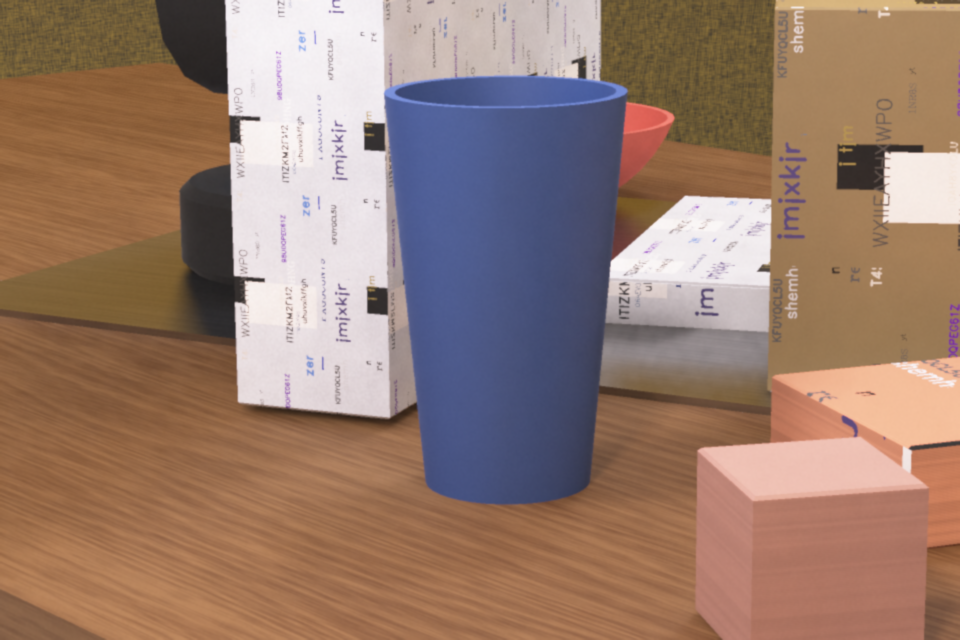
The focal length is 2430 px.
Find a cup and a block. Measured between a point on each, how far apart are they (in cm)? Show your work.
Cup: pixel (506, 274), depth ≈ 64.9 cm
Block: pixel (810, 542), depth ≈ 54.0 cm
Difference in the image plane ≈ 9.1 cm
Depth difference = 64.9 - 54.0 = 10.9 cm
Straight-line distance = sqrt(difference in the image plane^2 + depth difference^2) = sqrt(9.1^2 + 10.9^2) = 14.2 cm
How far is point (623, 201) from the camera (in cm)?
111.0
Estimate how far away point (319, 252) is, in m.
0.74
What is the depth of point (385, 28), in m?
0.72
